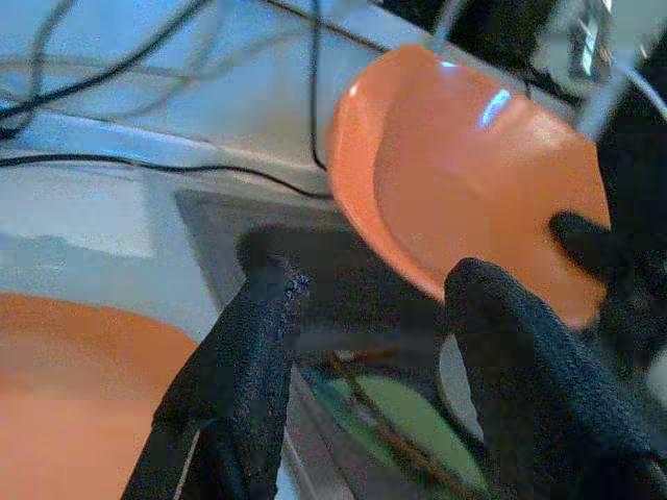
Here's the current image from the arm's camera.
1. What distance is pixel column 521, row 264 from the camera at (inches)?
I'd say 10.5 inches.
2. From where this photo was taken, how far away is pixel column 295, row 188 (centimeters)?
I'd say 54.0 centimeters.
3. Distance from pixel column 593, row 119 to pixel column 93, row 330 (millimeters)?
My estimate is 695 millimeters.
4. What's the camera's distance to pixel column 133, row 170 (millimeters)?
Somewhere near 431 millimeters.
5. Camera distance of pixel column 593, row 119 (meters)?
The camera is 0.620 meters from pixel column 593, row 119.
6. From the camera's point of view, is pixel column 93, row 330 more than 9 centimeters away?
yes
